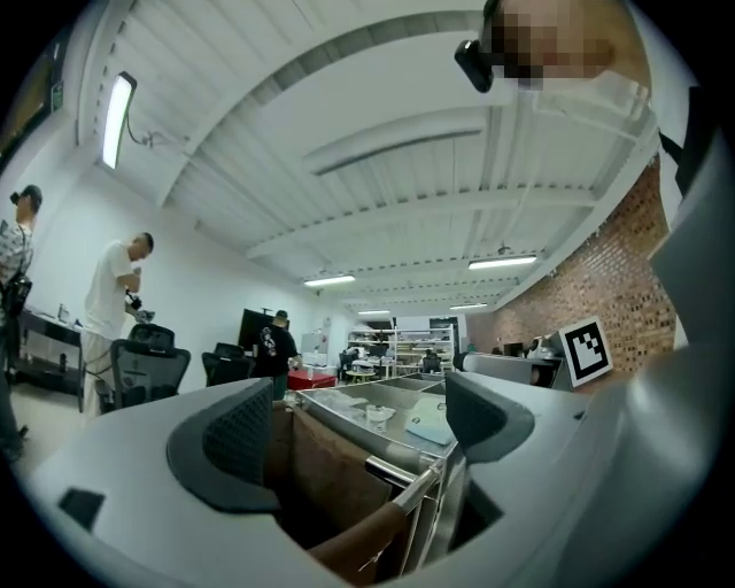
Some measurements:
### whether the surface at x=505, y=254 is farther from the viewer than the surface at x=299, y=293
A. No
B. Yes
A

### Which is further off, the surface at x=230, y=264 or the surface at x=207, y=246?
A. the surface at x=230, y=264
B. the surface at x=207, y=246
A

### Less than 3.1 m from the camera: is that where the surface at x=401, y=152 is?
A. No
B. Yes
B

### What is the true 3D distance from the surface at x=505, y=254 to the surface at x=230, y=264?
A. 5.50 m
B. 11.03 m
A

### What depth does the camera see the surface at x=354, y=369 at?
A. 3.68 m
B. 5.21 m
A

